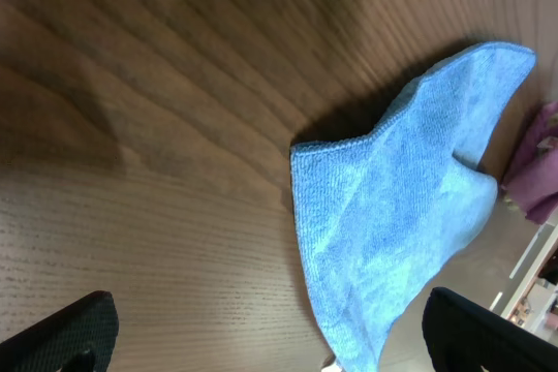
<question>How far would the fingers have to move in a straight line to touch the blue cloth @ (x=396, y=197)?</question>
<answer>7.3 in</answer>
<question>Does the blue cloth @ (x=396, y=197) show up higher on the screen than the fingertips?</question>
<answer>yes</answer>
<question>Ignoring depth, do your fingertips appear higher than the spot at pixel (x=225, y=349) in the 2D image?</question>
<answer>yes</answer>
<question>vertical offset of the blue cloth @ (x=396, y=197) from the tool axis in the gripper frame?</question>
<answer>1.8 in down</answer>
